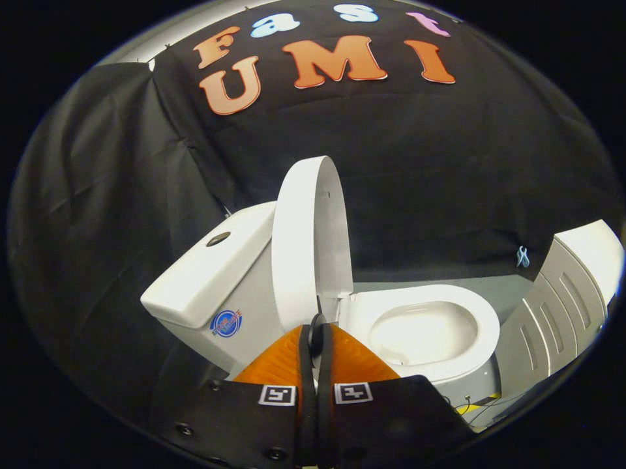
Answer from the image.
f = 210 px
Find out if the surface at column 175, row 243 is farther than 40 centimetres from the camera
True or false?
true

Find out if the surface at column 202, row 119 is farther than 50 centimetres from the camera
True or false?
true

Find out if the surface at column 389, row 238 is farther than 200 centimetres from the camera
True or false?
false

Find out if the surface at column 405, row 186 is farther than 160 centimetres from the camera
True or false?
false

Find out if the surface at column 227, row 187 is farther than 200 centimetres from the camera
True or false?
false

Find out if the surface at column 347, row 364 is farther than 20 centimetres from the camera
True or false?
false

